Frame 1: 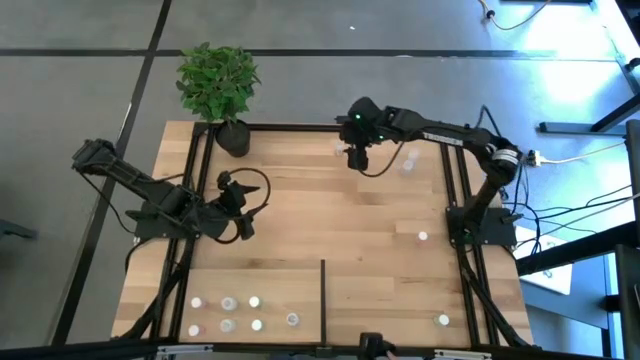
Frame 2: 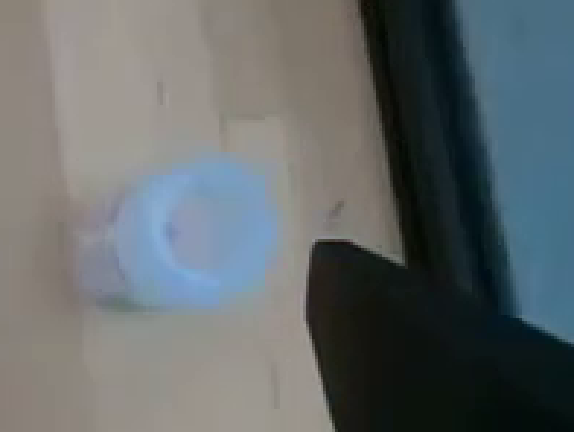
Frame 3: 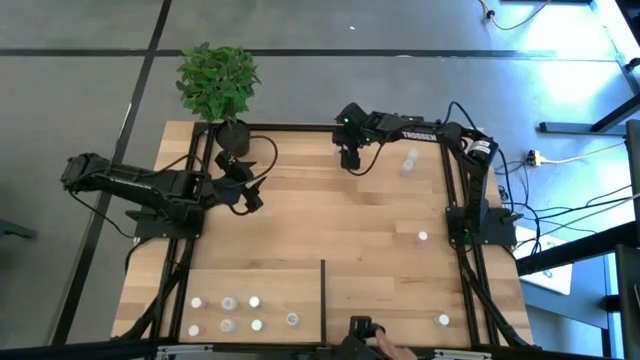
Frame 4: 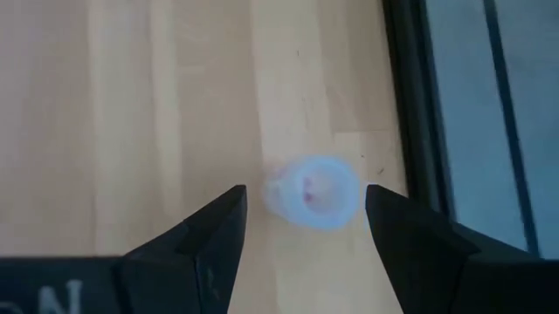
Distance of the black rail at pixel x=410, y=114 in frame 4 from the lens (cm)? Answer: 19.2 cm
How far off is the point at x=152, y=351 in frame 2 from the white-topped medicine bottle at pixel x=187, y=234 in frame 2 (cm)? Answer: 6.5 cm
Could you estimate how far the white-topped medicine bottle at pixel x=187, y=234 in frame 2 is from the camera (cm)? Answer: 20.1 cm
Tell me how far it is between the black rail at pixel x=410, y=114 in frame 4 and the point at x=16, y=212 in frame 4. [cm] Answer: 23.4 cm
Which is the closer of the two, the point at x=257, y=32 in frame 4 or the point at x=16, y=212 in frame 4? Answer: the point at x=16, y=212 in frame 4
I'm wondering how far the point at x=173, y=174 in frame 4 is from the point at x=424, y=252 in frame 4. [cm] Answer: 13.1 cm
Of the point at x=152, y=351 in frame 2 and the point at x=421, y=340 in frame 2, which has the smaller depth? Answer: the point at x=421, y=340 in frame 2
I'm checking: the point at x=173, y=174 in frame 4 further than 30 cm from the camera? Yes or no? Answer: no
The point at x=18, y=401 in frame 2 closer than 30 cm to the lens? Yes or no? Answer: yes
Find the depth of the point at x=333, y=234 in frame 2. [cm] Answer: 28.5 cm
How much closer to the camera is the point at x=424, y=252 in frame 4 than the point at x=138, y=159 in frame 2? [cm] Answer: 19.0 cm
